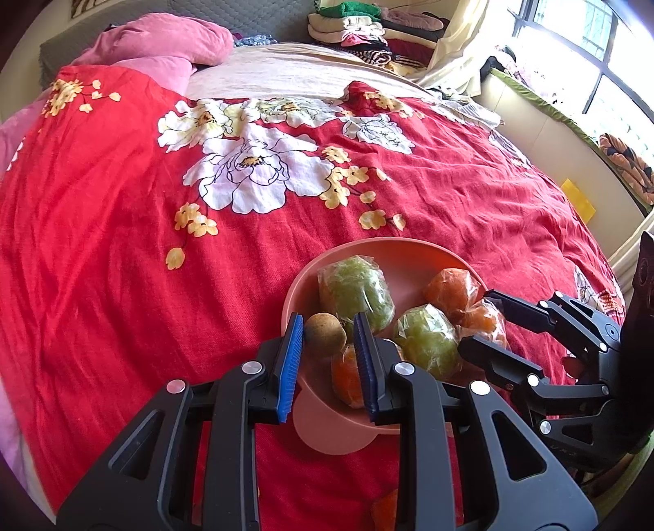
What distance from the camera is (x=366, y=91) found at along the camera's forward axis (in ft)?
1.222

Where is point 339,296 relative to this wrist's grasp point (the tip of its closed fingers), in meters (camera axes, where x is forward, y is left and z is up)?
(0.012, -0.007, 0.015)

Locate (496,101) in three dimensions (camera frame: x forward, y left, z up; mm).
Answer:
(1216, -1207, 1140)

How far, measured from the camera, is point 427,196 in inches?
9.55

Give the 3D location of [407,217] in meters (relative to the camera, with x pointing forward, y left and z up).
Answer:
(0.214, -0.072, 0.039)

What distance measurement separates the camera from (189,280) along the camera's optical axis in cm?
15.0

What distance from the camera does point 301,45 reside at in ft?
3.469

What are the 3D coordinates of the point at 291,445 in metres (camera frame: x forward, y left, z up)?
(0.109, 0.019, -0.100)

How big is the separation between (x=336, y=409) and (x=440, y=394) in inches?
2.85

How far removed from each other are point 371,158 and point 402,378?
229 millimetres

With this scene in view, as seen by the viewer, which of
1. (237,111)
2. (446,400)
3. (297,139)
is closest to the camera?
(446,400)

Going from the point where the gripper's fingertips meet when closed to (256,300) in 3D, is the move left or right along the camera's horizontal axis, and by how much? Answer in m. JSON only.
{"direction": "left", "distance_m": 0.044}

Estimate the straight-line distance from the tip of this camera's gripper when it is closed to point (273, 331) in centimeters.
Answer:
3.5

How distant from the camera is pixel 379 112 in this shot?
357 mm

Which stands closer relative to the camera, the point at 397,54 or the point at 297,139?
the point at 297,139

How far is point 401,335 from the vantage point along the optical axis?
13.7 cm

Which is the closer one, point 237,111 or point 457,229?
point 457,229

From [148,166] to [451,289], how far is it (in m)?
0.323

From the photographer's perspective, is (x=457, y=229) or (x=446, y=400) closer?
(x=446, y=400)

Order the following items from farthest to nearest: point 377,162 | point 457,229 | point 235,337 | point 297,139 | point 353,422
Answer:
point 297,139 > point 377,162 > point 457,229 > point 235,337 > point 353,422

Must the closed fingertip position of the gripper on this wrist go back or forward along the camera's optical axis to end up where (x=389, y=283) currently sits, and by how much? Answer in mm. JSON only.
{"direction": "forward", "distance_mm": 45}

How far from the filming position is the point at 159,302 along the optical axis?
136 mm

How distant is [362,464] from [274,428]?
0.055m

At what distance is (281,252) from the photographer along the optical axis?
0.178m

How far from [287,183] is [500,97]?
6.306ft

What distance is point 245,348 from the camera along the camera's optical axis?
0.437ft

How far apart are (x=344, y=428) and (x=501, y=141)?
0.606 m
